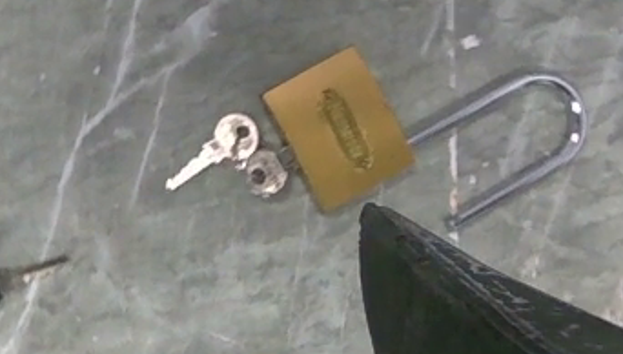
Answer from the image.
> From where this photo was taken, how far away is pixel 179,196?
0.333 m
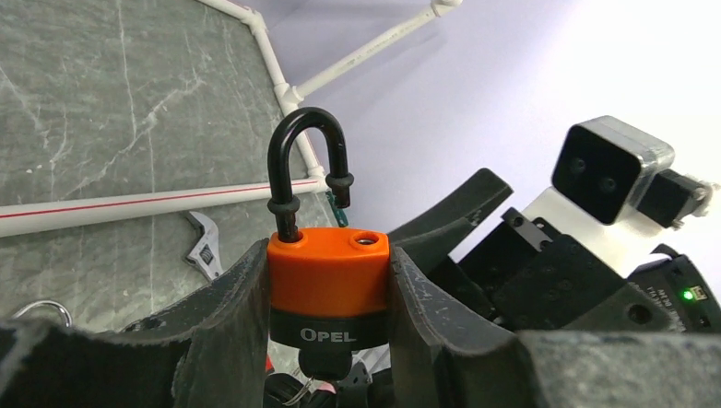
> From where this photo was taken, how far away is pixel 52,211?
0.340 m
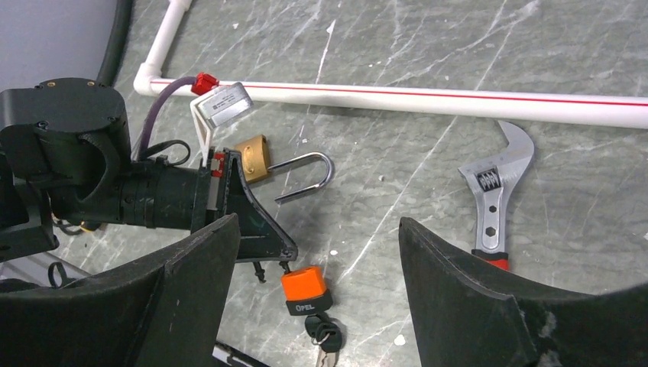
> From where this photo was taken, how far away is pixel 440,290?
0.091 m
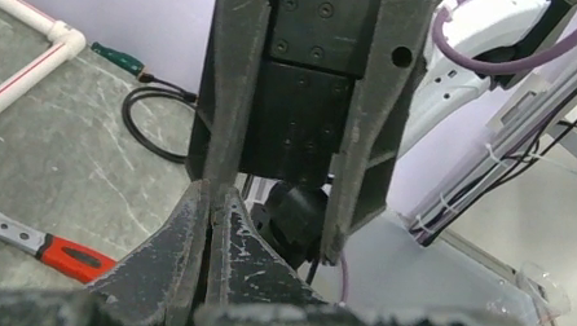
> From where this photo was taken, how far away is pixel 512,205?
1.125 m
